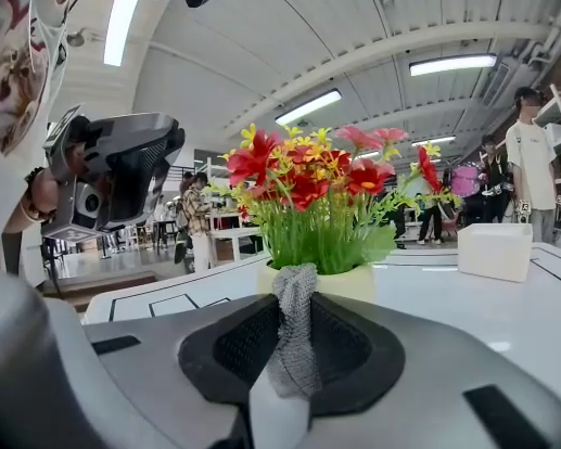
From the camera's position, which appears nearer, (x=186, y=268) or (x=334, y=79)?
(x=334, y=79)

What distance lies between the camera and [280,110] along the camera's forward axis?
2.78 meters

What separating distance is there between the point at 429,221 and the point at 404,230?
1230 millimetres

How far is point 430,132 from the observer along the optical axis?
126.21 inches

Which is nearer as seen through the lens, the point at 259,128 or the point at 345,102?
the point at 345,102

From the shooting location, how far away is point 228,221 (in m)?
3.89

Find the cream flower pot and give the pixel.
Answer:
[353, 283]

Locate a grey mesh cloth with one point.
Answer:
(293, 333)

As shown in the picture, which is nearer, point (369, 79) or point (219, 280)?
point (219, 280)

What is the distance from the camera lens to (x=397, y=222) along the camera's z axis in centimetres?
251.5

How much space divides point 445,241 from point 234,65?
5.02 m

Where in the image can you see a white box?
(499, 251)

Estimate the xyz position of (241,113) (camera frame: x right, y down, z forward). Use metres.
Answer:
(-0.807, -2.165, 2.802)

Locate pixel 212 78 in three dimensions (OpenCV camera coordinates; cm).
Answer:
(-105.2, -209.4, 181.0)

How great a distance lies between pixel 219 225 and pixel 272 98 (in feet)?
7.74

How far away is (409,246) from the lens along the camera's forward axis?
2.82 metres

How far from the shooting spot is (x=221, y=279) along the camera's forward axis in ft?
1.16

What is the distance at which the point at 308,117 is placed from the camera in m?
3.10

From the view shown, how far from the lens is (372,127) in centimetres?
307.6

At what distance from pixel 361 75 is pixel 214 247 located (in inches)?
146.51
